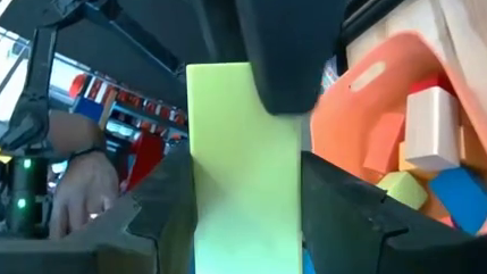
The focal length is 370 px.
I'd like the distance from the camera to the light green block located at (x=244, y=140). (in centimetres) 9.6 centimetres
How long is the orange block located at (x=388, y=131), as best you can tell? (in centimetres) 6.3 centimetres
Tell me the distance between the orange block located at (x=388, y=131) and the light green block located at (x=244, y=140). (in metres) 0.318 metres
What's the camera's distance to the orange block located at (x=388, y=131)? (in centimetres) 36.5 centimetres
